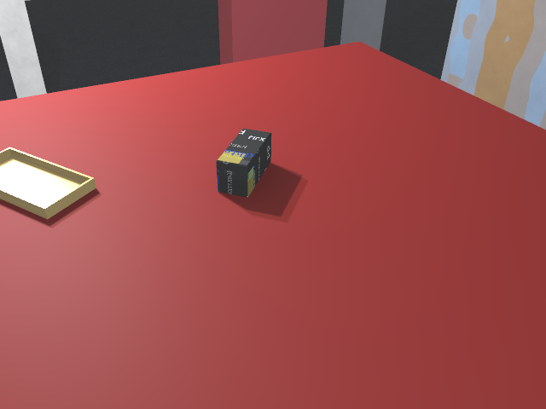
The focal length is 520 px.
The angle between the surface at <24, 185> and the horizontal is 0°.
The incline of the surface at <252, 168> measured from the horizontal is 89°.
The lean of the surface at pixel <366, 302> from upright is 90°.
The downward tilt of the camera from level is 35°.
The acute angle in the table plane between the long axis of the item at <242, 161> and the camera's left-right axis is 72°.
